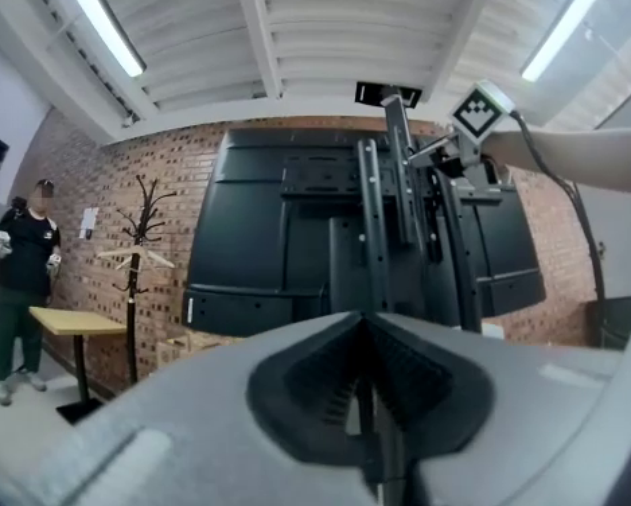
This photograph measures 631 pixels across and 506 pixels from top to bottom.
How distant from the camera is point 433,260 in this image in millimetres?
468

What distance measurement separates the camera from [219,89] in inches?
61.02

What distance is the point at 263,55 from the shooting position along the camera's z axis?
3.512 ft

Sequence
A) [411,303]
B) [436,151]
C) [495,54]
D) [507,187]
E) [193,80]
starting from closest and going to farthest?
[436,151] → [411,303] → [507,187] → [495,54] → [193,80]

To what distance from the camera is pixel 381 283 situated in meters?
0.388

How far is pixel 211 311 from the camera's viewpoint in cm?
49.6

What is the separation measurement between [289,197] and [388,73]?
171.9 centimetres

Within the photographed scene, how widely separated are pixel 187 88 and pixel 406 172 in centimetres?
230.1

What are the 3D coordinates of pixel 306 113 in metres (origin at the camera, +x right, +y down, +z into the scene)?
(-0.113, -1.122, 1.419)

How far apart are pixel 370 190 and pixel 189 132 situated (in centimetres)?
188.6

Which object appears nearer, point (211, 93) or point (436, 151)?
point (436, 151)

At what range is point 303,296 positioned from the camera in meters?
0.499

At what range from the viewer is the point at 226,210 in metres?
0.572

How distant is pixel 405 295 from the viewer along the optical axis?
45.5 centimetres

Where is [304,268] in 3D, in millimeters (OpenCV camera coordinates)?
(-27, 39, 519)

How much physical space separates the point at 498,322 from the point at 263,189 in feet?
4.968

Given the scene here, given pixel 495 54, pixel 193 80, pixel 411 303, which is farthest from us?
pixel 193 80

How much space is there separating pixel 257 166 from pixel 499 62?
2.195m

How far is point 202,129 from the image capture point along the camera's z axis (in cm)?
148.6

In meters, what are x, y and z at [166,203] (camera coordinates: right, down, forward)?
(-1.146, -0.324, 1.380)

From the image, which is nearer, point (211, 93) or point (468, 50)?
point (468, 50)

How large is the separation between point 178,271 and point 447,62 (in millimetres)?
2459

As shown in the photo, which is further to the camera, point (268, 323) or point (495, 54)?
point (495, 54)
